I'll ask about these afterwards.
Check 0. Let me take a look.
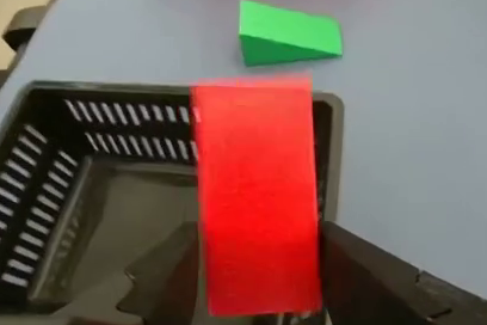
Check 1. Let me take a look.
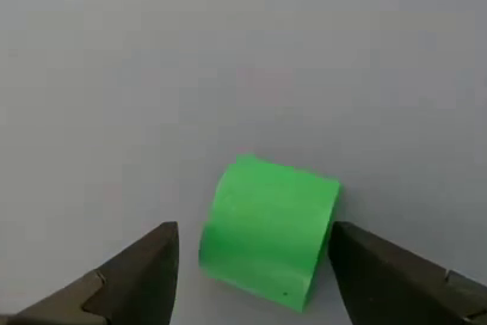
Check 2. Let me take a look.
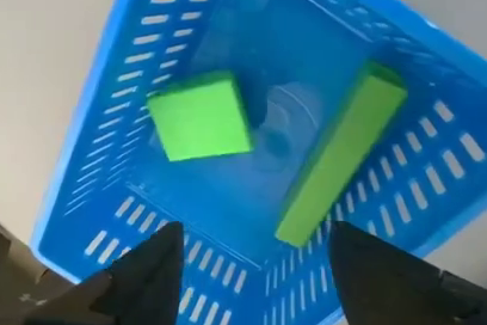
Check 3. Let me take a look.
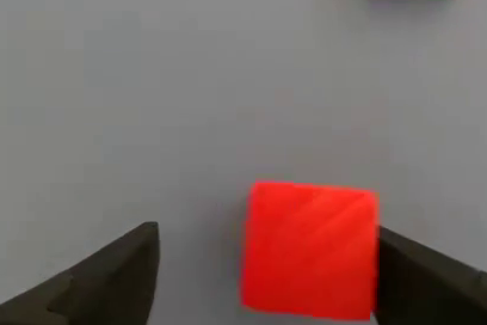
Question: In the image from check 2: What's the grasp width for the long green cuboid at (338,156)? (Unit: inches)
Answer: It's about 0.6 inches across.

